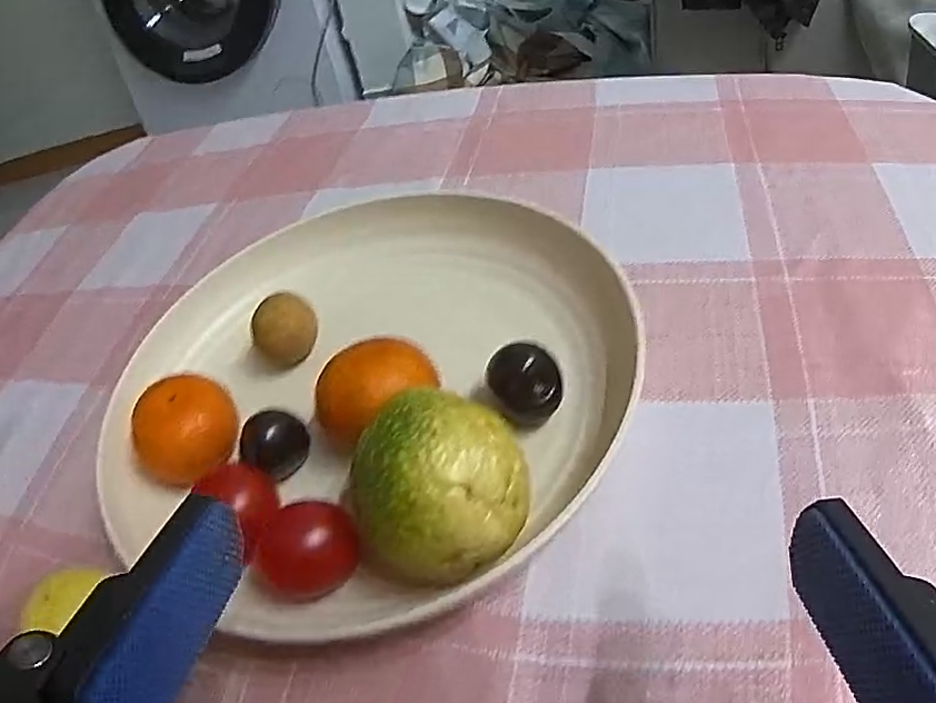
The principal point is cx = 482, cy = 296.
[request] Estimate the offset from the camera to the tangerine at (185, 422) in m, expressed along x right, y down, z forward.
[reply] [-0.117, 0.036, 0.221]
